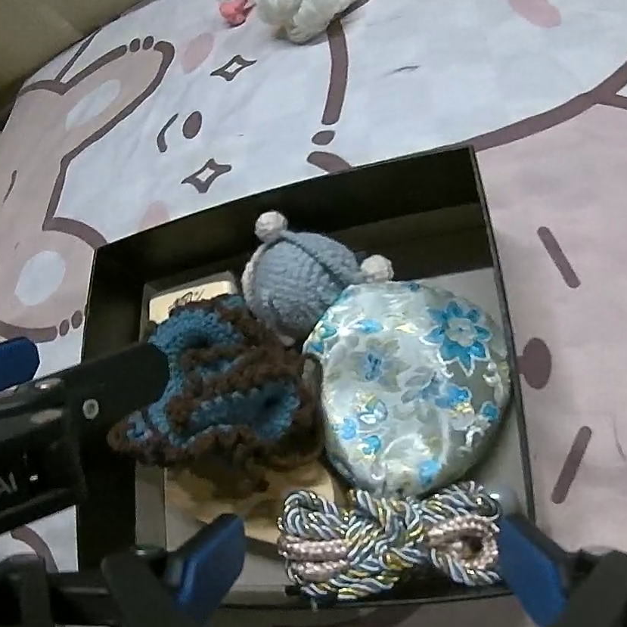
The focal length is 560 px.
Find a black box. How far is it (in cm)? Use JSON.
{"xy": [417, 210], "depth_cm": 25.8}
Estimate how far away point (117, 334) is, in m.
0.272
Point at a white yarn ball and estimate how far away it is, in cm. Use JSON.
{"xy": [270, 224], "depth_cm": 24.3}
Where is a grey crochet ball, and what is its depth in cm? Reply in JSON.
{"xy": [295, 275], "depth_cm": 24.0}
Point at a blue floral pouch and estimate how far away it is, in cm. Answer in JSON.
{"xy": [417, 374], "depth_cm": 23.0}
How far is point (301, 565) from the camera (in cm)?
20.0
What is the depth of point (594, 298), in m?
0.252
